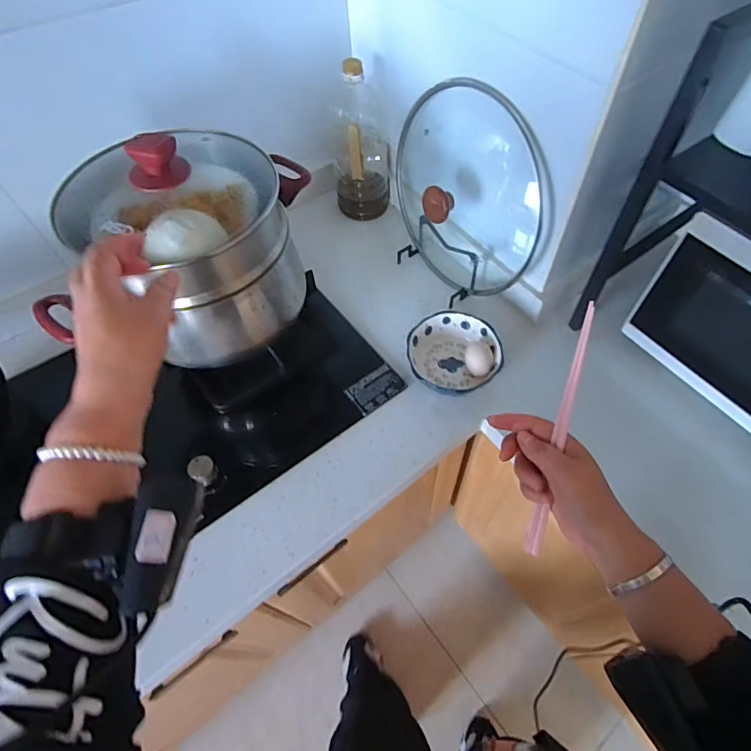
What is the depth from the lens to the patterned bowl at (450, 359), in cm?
75.8
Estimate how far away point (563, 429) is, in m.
0.402
